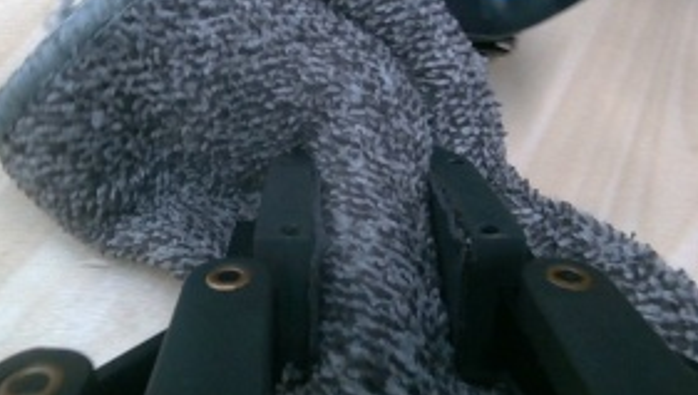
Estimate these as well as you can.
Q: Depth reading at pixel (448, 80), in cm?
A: 9.6 cm
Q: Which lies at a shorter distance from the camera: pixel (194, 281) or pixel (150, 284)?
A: Pixel (194, 281)
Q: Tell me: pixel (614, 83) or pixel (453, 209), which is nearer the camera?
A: Pixel (453, 209)
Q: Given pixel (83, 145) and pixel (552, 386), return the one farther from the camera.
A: Pixel (83, 145)
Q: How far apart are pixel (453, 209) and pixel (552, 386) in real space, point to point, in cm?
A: 2.7 cm
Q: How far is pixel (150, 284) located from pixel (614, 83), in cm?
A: 13.8 cm
